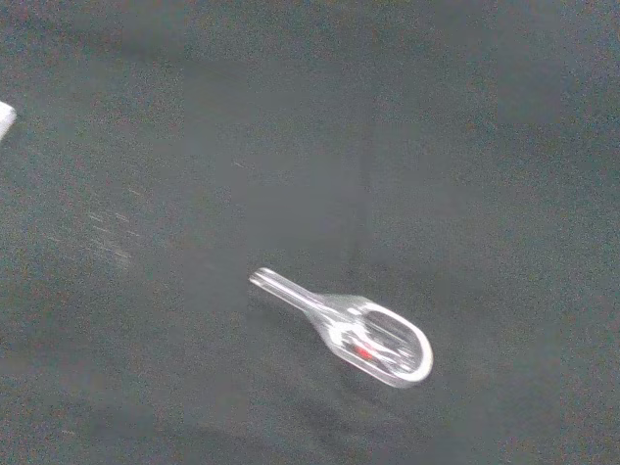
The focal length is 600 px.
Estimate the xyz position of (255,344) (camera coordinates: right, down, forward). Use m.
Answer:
(-0.030, 0.062, 0.330)

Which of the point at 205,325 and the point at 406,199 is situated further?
the point at 406,199

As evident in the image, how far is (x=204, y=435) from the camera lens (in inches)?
11.57

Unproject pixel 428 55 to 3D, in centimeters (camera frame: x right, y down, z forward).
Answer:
(10.8, -16.1, 54.6)

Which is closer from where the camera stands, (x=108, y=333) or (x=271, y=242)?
(x=108, y=333)

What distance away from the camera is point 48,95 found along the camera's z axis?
1.400ft

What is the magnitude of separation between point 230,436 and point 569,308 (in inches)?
9.14

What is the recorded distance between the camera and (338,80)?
1.632 feet

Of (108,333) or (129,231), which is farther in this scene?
(129,231)

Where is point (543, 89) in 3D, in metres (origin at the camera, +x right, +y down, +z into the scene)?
(0.210, -0.129, 0.544)

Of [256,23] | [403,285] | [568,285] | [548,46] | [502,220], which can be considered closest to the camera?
[403,285]

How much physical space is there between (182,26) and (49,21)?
103 millimetres

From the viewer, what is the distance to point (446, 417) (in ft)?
1.065

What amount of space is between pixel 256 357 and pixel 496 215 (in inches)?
8.27

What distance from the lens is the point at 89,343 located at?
314 millimetres

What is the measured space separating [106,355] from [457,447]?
189 millimetres

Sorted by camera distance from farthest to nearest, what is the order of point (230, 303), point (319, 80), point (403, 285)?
point (319, 80)
point (403, 285)
point (230, 303)

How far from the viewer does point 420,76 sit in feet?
1.713

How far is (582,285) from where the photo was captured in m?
0.404

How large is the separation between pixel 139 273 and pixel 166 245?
0.025m

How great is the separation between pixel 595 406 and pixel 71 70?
41.8 centimetres

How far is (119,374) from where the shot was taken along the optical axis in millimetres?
306

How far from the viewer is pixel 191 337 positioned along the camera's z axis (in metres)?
0.326
